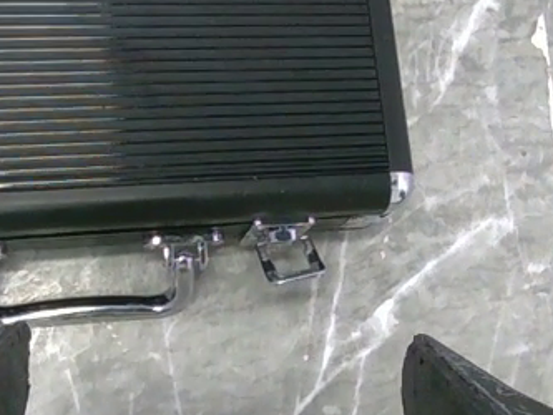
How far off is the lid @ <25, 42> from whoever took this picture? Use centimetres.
28.8
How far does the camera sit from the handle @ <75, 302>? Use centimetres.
32.5
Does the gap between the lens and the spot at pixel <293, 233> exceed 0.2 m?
Yep
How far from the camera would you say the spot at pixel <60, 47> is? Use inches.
11.5
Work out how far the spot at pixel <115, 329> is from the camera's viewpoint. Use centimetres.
33.7
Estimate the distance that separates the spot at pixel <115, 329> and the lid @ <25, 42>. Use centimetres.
13.6
